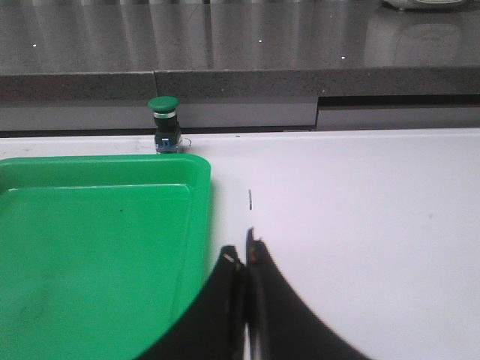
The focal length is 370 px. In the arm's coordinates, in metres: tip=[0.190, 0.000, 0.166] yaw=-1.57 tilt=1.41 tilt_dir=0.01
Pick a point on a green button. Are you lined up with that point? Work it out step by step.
Green button: pixel (162, 104)
Where the gripper would land if lowered straight down: below the picture
Error right in the picture ~ -0.100 m
Error up in the picture ~ 0.342 m
Picture right, in the arm's axes = (cos(yaw), sin(yaw)) = (cos(-1.57), sin(-1.57)) = (0.001, -1.000)
Picture up, in the arm's axes = (-sin(yaw), cos(yaw)) = (1.000, 0.001)
Move = error right * picture right + error up * picture up = -0.100 * (0.001, -1.000) + 0.342 * (1.000, 0.001) = (0.342, 0.100) m
Goal = tip + move = (0.190, 0.000) + (0.342, 0.100) = (0.532, 0.100) m
Length of the move = sqrt(0.342**2 + 0.100**2) = 0.356 m
Lined up (within 0.02 m)? 0.356 >= 0.02, so no
